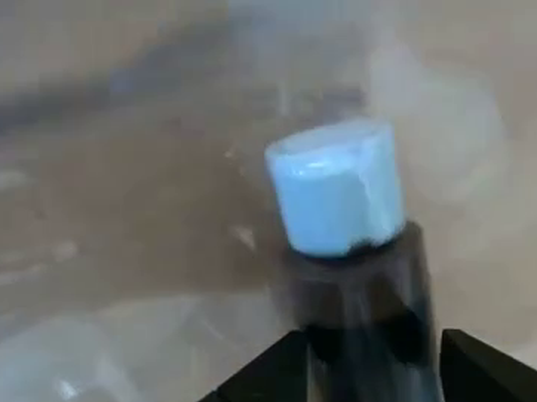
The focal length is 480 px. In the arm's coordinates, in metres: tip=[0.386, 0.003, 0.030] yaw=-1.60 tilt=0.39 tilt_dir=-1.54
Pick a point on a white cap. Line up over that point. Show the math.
White cap: pixel (340, 193)
Where the gripper would land: (372, 348)
Offset right in the picture ≈ -0.010 m
Offset up in the picture ≈ 0.038 m
Picture right, in the arm's axes = (cos(yaw), sin(yaw)) = (cos(-1.60), sin(-1.60)) = (-0.029, -1.000)
Picture up, in the arm's axes = (-sin(yaw), cos(yaw)) = (1.000, -0.029)
Move = offset right · picture right + offset up · picture up = -0.010 · (-0.029, -1.000) + 0.038 · (1.000, -0.029) = (0.038, 0.009) m
New position = tip + move = (0.386, 0.003) + (0.038, 0.009) = (0.424, 0.012) m
Length of the move = √(0.038² + 0.009²) = 0.039 m
Lined up before moving (within 0.02 m)? 0.039 ≥ 0.02, so no
